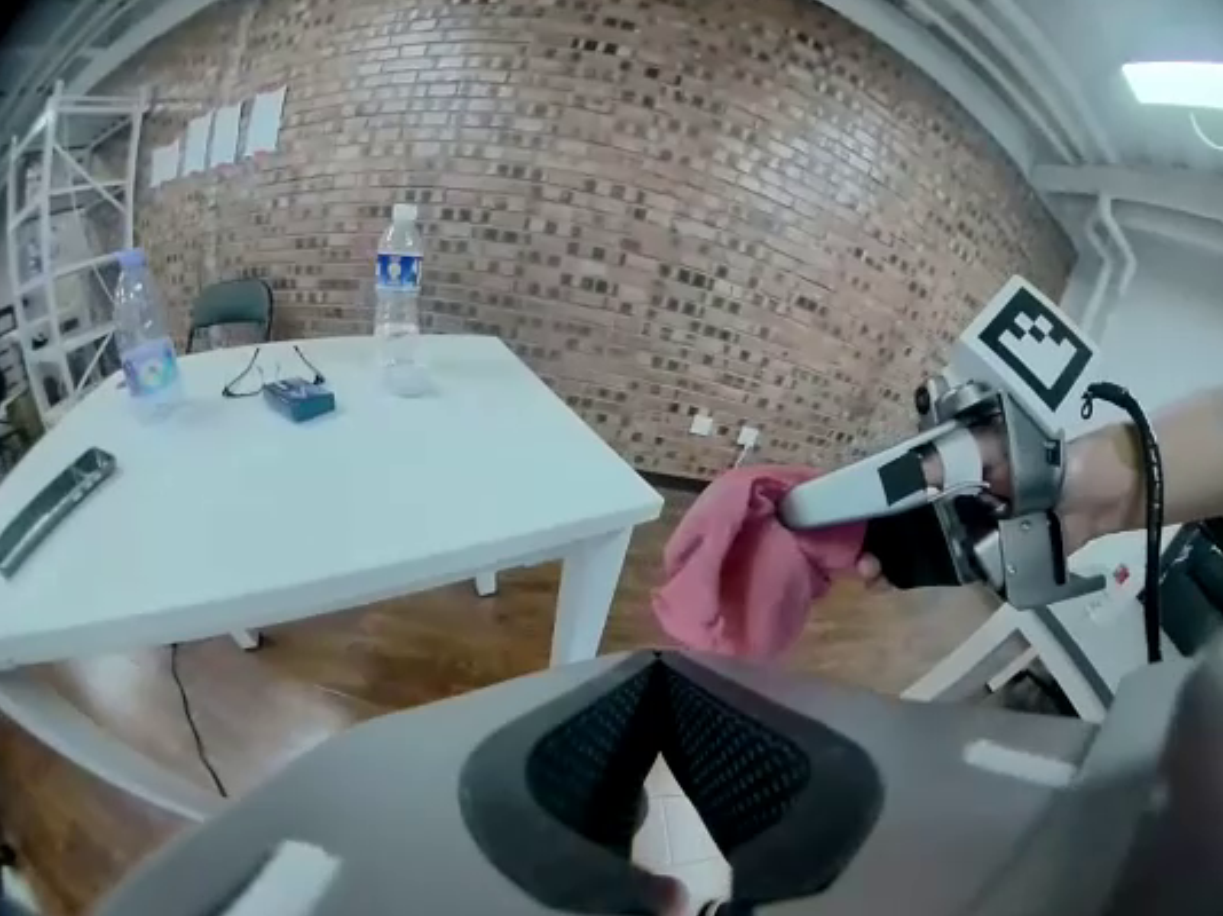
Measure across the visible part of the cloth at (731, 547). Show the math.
True size ≈ 9.7 cm
Opposite edges: (688, 512), (808, 611)
Size in the image = sqrt((808 - 688)^2 + (611 - 512)^2) = 156 px
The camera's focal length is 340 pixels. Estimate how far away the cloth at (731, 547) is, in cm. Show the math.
Distance from the camera = focal length * true size / size in the image = 340 * 9.7 / 156 = 21.1 cm
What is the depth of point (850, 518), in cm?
16.4
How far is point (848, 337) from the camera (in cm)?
144.8
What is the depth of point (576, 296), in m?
1.256
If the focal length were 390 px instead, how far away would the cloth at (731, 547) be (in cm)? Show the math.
Distance from the camera = focal length * true size / size in the image = 390 * 9.7 / 156 = 24.2 cm
